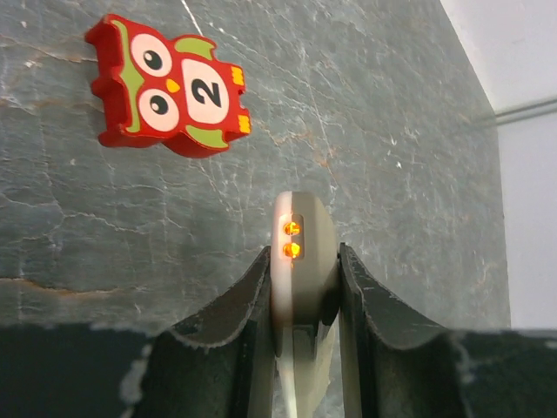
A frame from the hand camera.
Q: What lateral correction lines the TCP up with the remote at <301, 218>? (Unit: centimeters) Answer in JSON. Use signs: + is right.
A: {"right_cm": -0.2}
